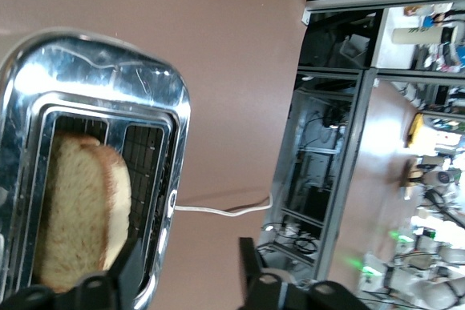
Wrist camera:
> What lateral correction lines the TCP up with the bread, in inches? Reply in plain English.
It's 2.8 inches left.
> Compute the distance along the gripper's forward axis from the finger tips to the bread. Answer in inches. Reply in plain English.
1.3 inches from the fingertips.
> Along the line the hand is pointing, how far ahead of the fingertips does the toaster lie, in inches? Reply in plain English.
Around 0.9 inches to go.
> How much should the claw move across and up or down to aim at the toaster, in inches? Reply in plain English.
Needs 3.7 inches left and 3.4 inches up to point at the toaster.
